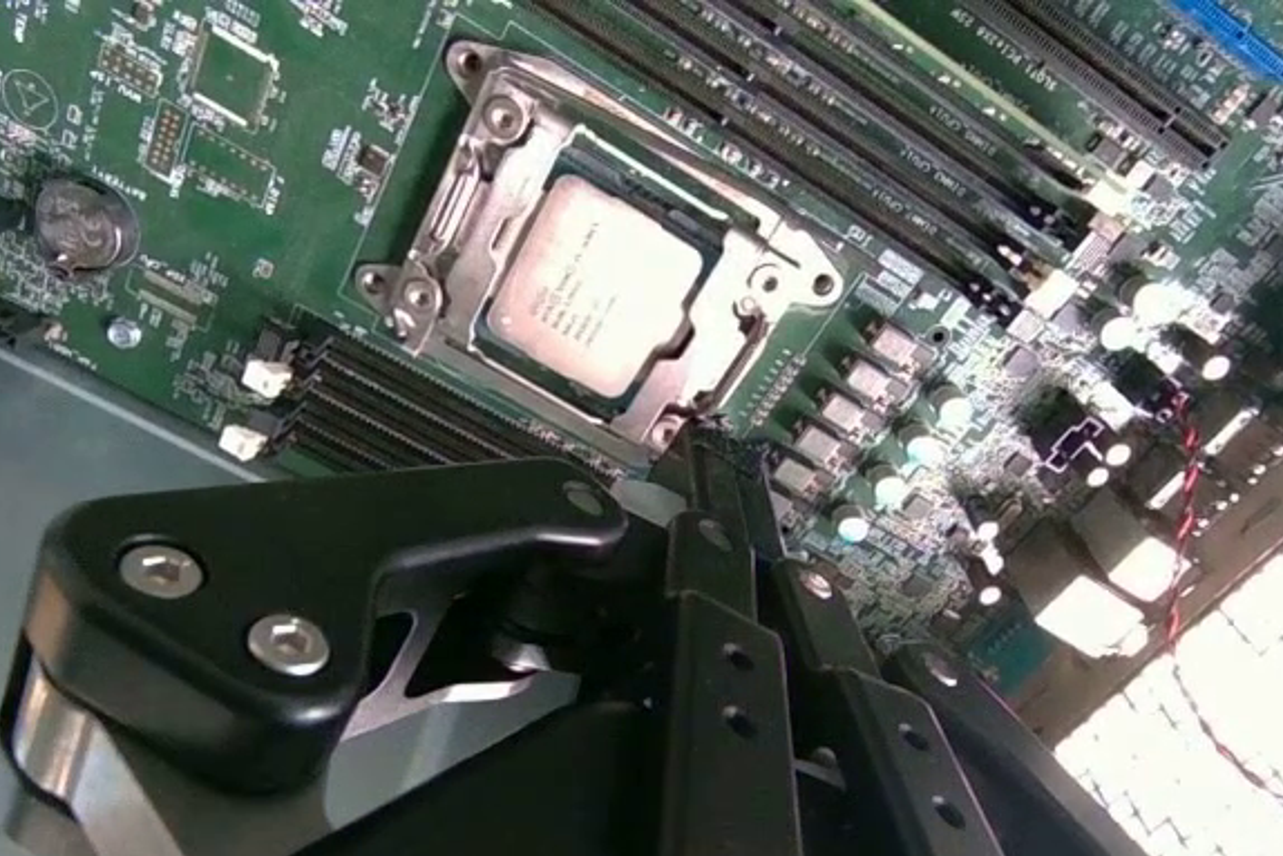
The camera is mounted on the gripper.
- For this image, determine the depth of the cpu @ x=597, y=282.
(A) 13 in (B) 8 in
- (B)
- Width of the cpu @ x=597, y=282 greater than 0.76 in?
(A) Yes (B) No
- (A)
